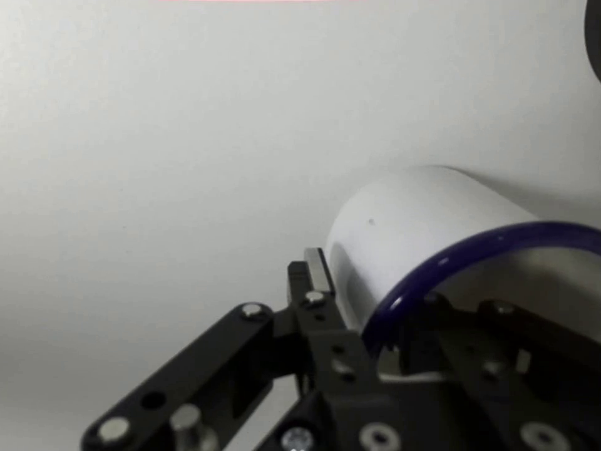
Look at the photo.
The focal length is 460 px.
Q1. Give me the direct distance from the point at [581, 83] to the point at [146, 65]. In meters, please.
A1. 0.168 meters

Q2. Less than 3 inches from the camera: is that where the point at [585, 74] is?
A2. no

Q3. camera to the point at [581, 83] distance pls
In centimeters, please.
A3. 18.6 centimeters

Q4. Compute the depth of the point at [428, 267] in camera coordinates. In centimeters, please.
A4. 12.5 centimeters

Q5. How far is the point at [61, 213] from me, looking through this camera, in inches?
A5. 7.2 inches

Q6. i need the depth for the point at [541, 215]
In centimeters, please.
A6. 20.6 centimeters

